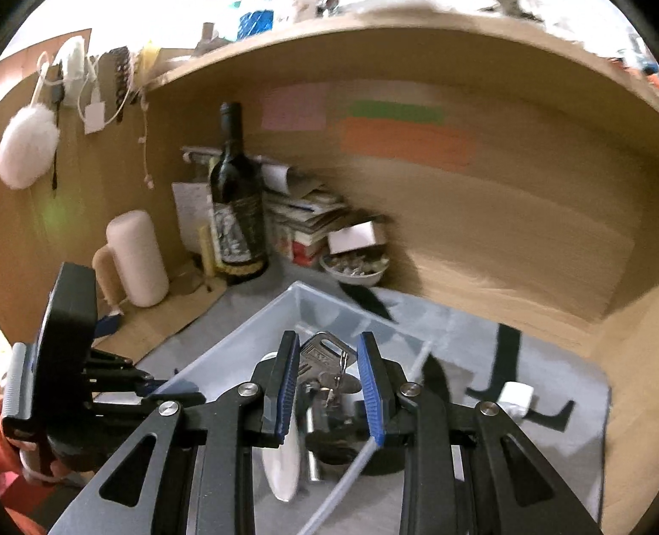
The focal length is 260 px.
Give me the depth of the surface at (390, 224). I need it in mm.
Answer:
~429 millimeters
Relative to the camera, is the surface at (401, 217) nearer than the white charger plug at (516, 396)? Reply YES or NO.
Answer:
NO
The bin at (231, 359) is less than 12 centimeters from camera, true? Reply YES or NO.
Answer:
NO
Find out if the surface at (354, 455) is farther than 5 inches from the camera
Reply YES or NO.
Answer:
YES
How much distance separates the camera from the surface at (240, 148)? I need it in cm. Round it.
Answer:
~31 centimeters
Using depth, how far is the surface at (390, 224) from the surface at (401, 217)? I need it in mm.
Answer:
~23 millimeters
